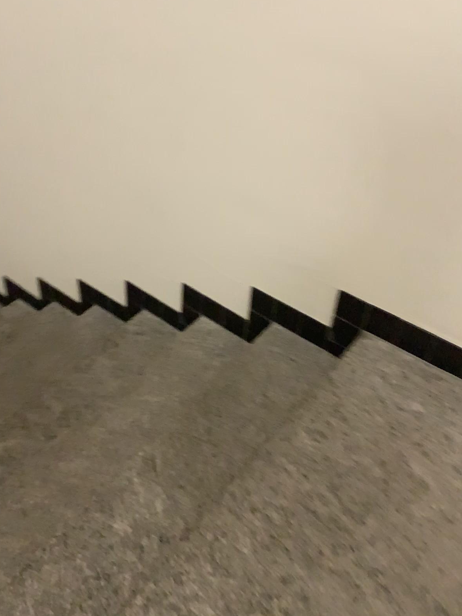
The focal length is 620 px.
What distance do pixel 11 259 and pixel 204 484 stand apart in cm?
185

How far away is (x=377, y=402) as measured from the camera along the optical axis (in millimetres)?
1655

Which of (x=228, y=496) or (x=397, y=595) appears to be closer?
(x=397, y=595)

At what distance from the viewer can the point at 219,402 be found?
6.04 feet

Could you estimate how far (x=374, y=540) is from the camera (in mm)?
1374

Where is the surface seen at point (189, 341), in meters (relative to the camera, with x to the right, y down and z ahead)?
(-0.15, 0.12, 2.24)

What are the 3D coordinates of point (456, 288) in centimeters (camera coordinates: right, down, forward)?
(57, -5, 160)

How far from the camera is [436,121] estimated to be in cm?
139

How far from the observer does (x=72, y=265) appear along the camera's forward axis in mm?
2675

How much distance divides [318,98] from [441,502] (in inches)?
39.3

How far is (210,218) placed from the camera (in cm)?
200

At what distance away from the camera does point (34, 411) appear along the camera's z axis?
7.01ft

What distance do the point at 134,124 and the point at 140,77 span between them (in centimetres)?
17

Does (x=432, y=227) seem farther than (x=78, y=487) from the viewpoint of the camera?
No

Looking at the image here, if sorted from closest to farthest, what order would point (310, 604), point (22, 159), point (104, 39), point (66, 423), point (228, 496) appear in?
point (310, 604) → point (228, 496) → point (104, 39) → point (66, 423) → point (22, 159)

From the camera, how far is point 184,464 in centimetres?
166

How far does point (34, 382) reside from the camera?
2325 mm

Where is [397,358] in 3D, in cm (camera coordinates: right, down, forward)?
(47, 14, 179)

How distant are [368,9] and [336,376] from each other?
3.03 feet

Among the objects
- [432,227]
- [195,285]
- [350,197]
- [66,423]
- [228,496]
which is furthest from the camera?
[195,285]

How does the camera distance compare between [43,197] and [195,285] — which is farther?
[43,197]

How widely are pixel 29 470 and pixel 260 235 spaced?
3.19 feet

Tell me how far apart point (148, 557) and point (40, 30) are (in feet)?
5.39
